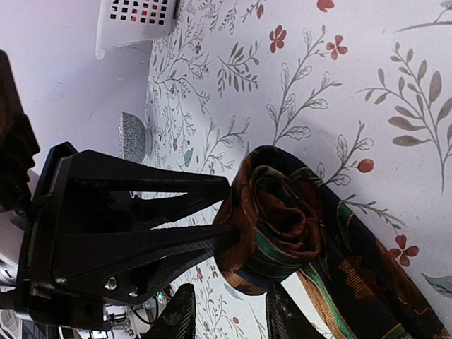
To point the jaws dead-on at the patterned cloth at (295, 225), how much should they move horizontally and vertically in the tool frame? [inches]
right: 1.1 inches, up: 0.9 inches
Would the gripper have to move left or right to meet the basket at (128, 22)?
left
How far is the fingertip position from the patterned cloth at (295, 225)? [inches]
approximately 1.5 inches
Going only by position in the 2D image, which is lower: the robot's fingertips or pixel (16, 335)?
pixel (16, 335)
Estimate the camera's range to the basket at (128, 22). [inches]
approximately 10.0 inches
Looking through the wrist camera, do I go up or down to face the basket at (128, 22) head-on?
up
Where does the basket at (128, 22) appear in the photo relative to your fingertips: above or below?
above
